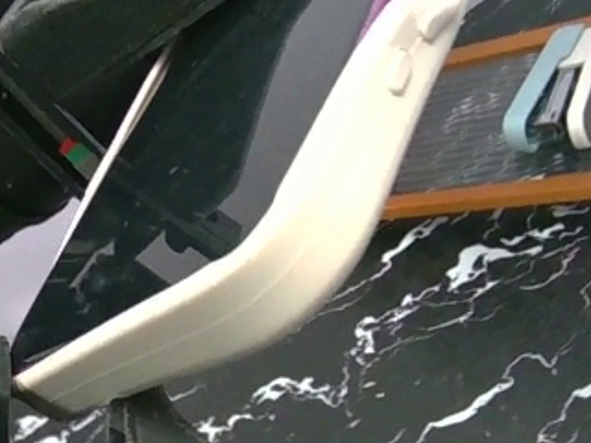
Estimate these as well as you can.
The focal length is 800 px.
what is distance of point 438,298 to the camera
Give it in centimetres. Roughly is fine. Point 438,298 sits about 53 centimetres away.
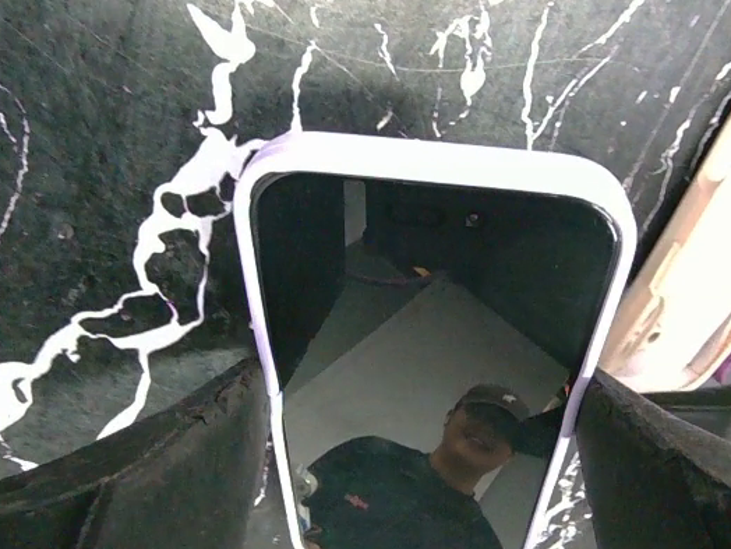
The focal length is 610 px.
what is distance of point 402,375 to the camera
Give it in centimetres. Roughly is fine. Point 402,375 sits about 14 centimetres away.
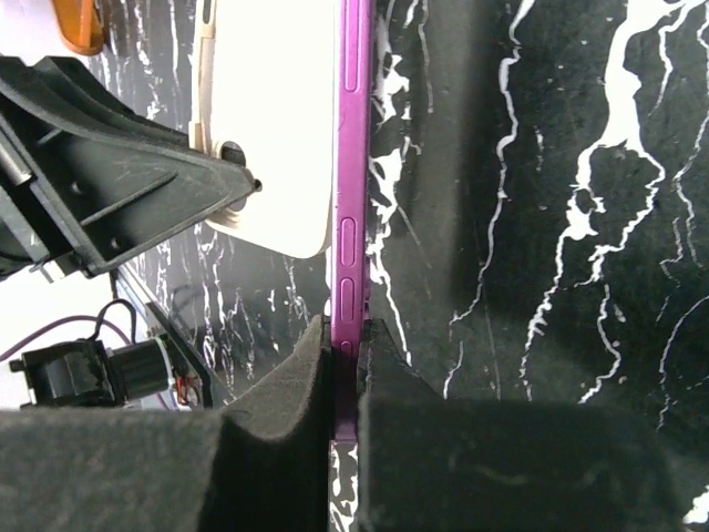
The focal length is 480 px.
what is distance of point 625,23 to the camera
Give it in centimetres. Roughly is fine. Point 625,23 sits about 12 centimetres away.
